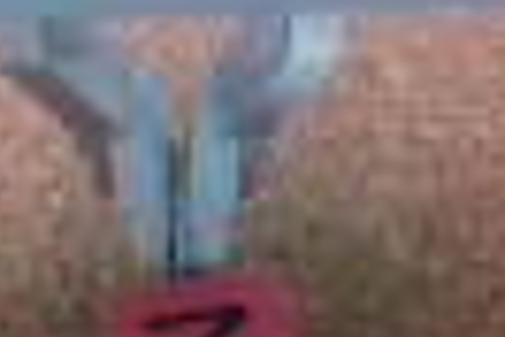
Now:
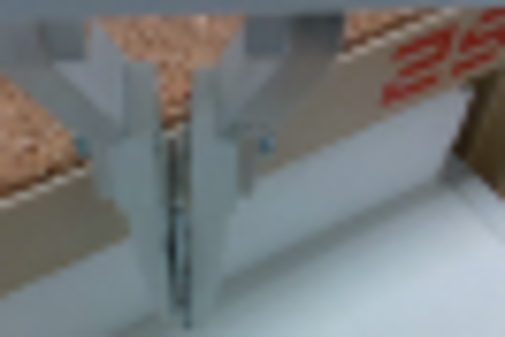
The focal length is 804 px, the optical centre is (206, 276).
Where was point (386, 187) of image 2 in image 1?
out of view
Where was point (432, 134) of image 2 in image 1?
out of view
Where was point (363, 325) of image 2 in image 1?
out of view
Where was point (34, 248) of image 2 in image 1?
out of view
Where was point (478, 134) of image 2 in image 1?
out of view
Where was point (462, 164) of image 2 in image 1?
out of view
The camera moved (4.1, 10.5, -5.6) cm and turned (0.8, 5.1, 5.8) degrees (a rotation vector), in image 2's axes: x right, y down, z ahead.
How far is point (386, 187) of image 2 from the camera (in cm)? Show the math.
Match in image 1: out of view, so can't triangulate
Estimated depth ~ 32.0 cm
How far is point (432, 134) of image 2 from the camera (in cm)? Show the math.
Match in image 1: out of view, so can't triangulate
Estimated depth ~ 30.3 cm
